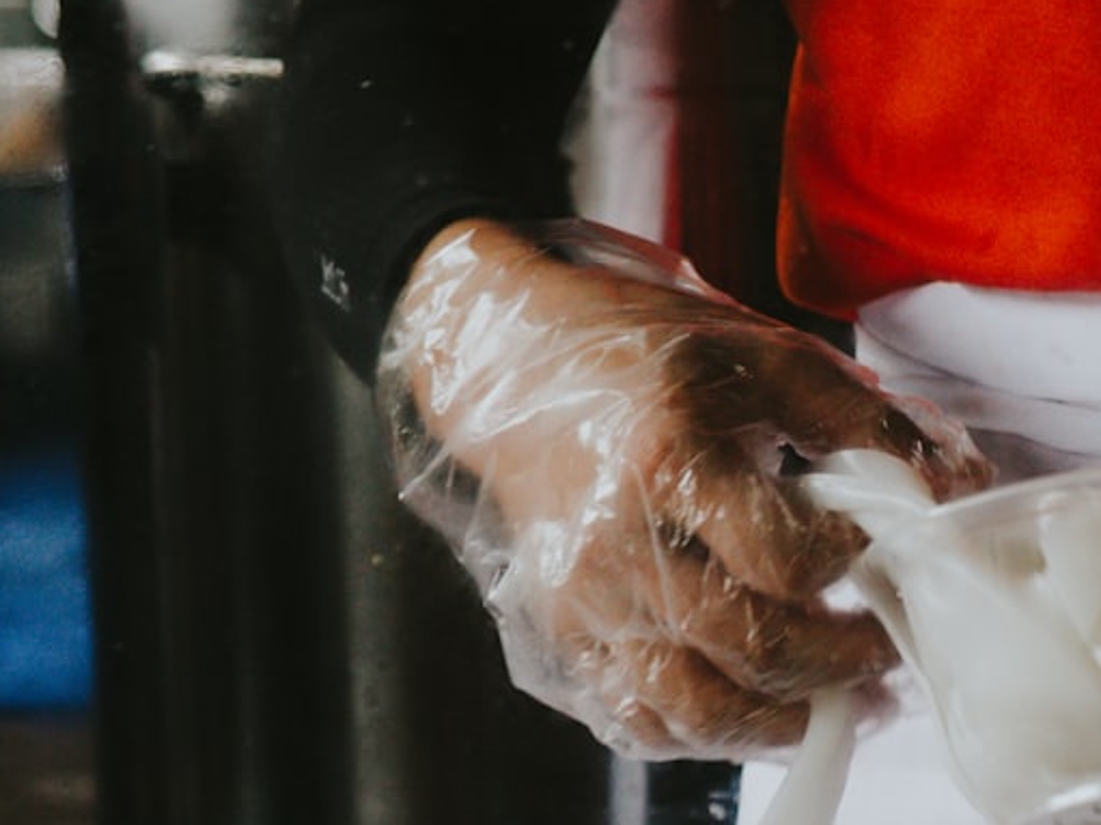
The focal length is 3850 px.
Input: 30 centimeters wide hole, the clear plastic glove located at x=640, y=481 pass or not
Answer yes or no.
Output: yes
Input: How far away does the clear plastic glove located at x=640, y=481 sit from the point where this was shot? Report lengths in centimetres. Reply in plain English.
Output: 110.5 centimeters, roughly.
